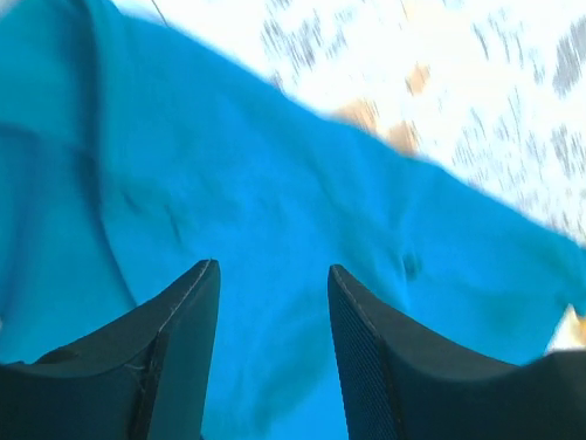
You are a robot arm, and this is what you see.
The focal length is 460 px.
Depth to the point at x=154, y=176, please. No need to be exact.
Around 7in.
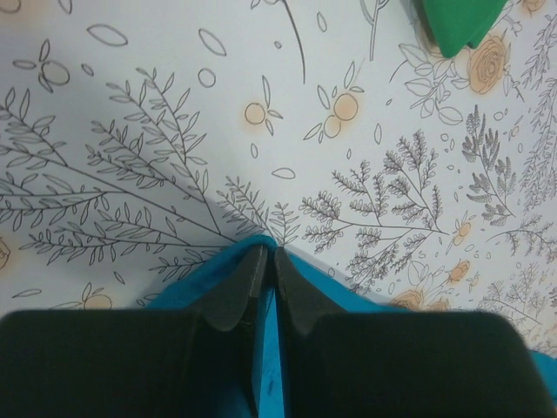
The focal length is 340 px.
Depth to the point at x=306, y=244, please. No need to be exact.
Around 7in.
